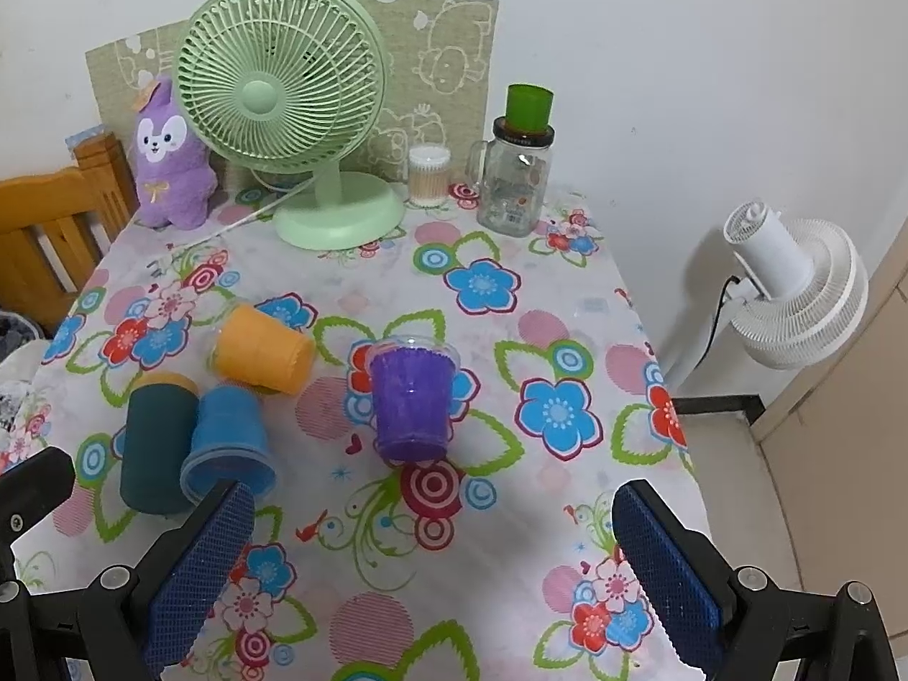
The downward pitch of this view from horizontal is 49 deg.
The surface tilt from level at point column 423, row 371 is 25 deg.
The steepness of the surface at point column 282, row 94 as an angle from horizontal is 89 deg.
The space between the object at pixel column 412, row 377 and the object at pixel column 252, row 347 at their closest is 2 inches.
